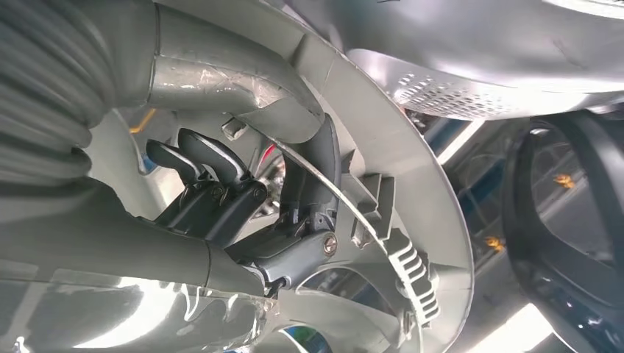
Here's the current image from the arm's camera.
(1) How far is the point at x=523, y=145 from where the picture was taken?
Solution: 28.0 centimetres.
